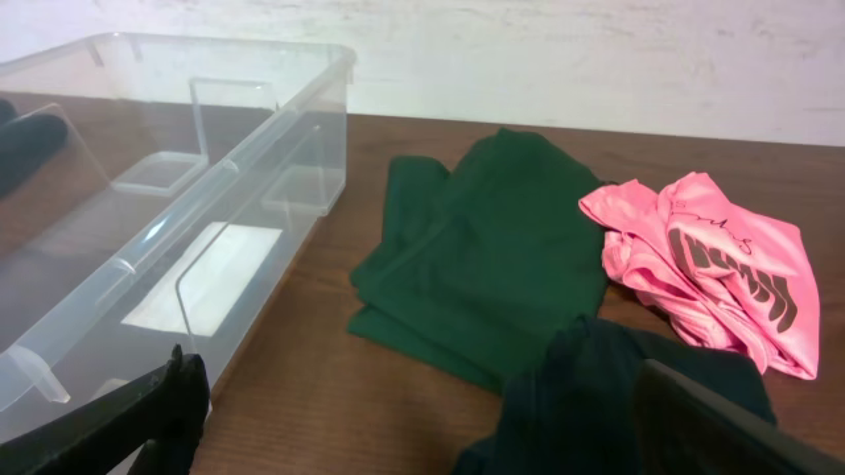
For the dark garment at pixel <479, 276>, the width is 192 mm.
